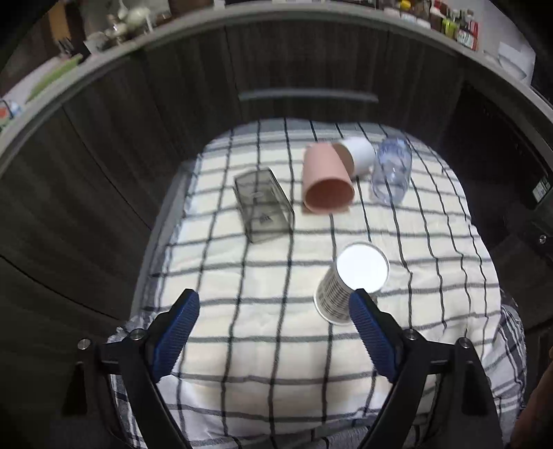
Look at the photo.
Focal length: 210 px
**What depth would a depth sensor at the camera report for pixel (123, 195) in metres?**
Around 0.623 meters.

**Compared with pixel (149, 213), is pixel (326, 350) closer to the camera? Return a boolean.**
true

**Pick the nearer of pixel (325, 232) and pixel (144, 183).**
Pixel (325, 232) is closer to the camera.

